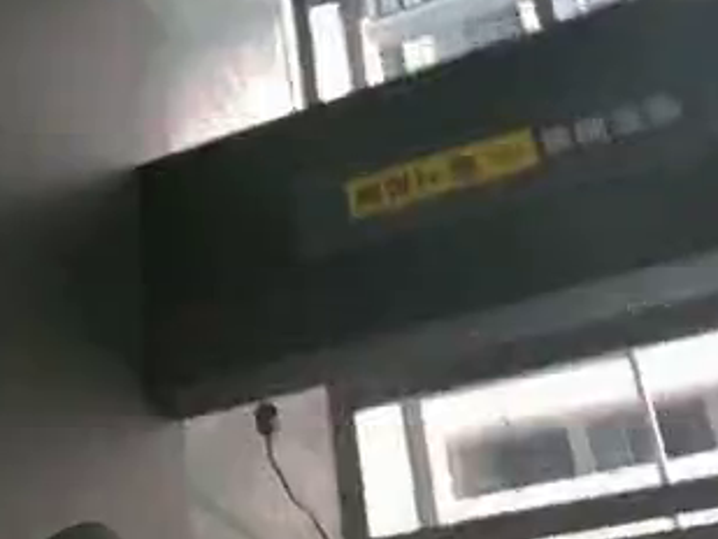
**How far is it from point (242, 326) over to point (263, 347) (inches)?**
I'd say 0.7 in.

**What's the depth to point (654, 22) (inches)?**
About 19.9 in.

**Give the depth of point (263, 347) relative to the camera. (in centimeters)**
It's 49.4 cm away.

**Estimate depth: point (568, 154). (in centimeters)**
Estimated at 48.8 cm.

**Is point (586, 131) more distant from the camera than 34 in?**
no

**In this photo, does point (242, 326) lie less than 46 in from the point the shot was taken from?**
yes

